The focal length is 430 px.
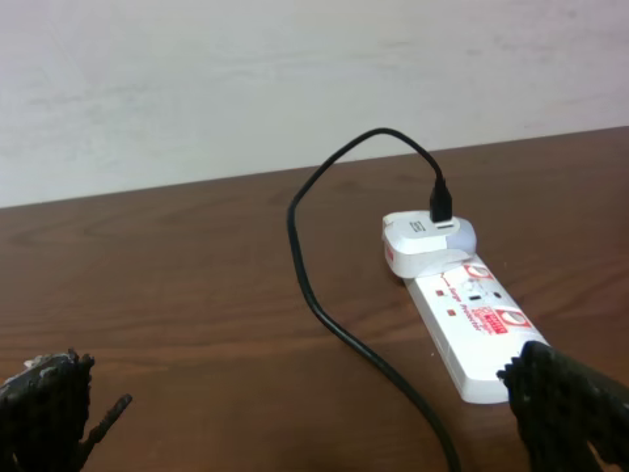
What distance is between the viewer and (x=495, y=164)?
57.0 centimetres

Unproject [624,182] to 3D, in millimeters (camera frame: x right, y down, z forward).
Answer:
(353, -61, 502)

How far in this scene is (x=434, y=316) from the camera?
1.033 ft

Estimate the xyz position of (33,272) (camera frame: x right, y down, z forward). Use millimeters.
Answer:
(-311, 40, 450)

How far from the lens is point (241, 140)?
0.60 metres

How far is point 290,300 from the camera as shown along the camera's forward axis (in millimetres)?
375

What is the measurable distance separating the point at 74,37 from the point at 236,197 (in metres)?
0.28

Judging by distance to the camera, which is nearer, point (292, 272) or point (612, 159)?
point (292, 272)

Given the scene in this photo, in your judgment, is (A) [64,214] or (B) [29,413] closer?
(B) [29,413]

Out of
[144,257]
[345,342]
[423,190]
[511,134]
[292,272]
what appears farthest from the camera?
[511,134]

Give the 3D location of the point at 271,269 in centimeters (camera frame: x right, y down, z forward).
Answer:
(-4.2, 3.3, 41.5)

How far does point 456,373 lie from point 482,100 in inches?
17.83

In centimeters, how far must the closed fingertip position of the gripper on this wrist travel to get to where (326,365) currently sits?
22.4

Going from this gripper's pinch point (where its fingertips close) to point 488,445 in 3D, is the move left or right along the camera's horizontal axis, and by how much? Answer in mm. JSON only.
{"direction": "right", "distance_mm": 106}

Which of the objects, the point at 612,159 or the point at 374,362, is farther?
the point at 612,159

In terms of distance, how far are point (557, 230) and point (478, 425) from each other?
25.3 cm

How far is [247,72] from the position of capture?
550mm

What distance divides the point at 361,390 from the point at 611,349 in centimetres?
17.7

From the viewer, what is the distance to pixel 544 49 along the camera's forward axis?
581mm

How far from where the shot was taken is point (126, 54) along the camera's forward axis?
520 millimetres

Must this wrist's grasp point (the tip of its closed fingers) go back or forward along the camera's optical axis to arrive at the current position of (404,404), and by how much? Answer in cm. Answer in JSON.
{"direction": "forward", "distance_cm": 18.3}

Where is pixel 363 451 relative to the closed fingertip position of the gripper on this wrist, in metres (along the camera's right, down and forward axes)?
(0.035, 0.093, 0.159)

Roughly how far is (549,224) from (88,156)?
581 millimetres

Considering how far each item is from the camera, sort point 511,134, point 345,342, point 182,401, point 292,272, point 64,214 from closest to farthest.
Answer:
1. point 182,401
2. point 345,342
3. point 292,272
4. point 64,214
5. point 511,134

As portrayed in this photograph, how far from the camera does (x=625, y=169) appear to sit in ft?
1.74

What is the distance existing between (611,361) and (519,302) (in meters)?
0.07

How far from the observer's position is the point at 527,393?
93 millimetres
